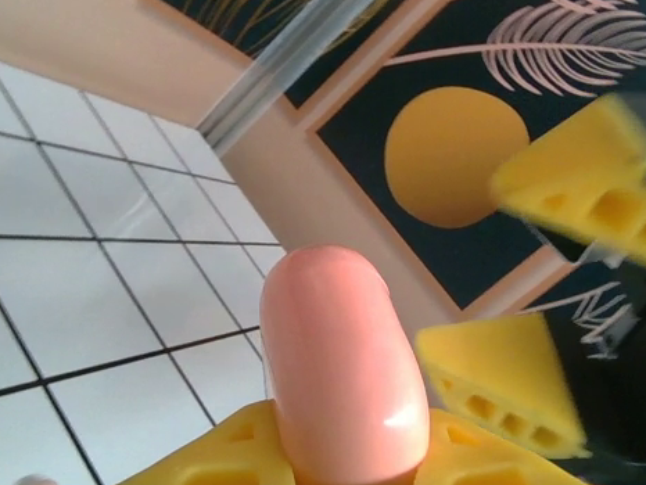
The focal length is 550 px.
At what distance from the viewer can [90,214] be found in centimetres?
42.5

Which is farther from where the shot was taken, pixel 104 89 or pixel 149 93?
pixel 149 93

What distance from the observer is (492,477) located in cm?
6.9

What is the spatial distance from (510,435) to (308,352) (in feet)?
0.480

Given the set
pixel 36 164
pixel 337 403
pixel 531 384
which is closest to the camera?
pixel 337 403

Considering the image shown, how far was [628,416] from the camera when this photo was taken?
189 millimetres

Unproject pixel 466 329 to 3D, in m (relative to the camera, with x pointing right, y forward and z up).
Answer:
(0.054, 0.204, -0.032)

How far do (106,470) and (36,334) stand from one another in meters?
0.085

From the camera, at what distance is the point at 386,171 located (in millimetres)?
711

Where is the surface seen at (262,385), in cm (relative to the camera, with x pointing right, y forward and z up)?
(-4.8, 43.9, -11.4)

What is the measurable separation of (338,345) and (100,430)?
0.269 m

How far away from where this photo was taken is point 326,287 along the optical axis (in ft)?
0.261

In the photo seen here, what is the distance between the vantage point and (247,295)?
52.6 centimetres

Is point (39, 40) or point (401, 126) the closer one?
point (39, 40)

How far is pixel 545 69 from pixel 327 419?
26.20 inches

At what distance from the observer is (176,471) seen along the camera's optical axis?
70 mm

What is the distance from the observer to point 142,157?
0.557 m

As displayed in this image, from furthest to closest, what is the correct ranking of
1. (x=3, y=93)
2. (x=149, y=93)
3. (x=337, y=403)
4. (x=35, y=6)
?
(x=149, y=93) > (x=35, y=6) > (x=3, y=93) > (x=337, y=403)

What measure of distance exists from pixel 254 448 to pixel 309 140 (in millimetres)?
700

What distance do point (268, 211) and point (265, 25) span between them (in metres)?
0.243

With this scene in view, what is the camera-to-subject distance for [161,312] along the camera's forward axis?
16.03 inches

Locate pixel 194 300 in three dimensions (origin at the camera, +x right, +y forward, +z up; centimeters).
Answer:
(-10.4, 45.2, -4.7)
